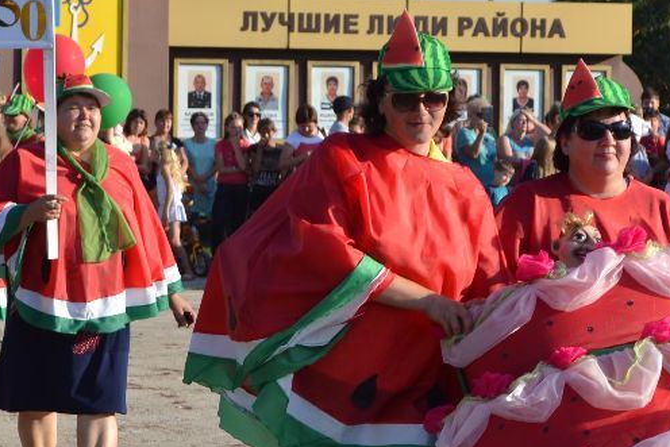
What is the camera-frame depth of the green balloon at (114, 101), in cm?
861.7
